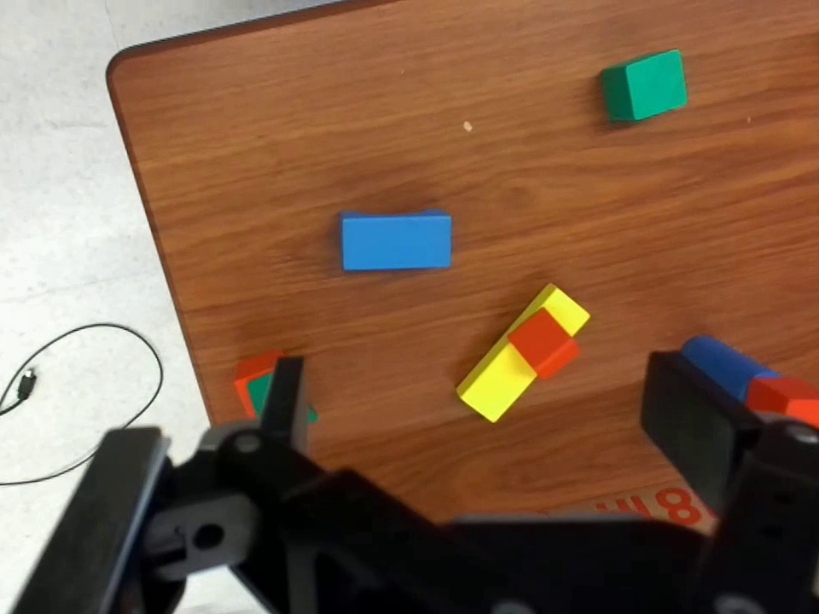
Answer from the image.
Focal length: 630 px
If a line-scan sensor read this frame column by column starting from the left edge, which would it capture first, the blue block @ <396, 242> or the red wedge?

the blue block

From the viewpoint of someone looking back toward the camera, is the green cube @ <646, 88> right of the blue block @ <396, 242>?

no

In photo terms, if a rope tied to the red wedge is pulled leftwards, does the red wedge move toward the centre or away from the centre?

toward the centre

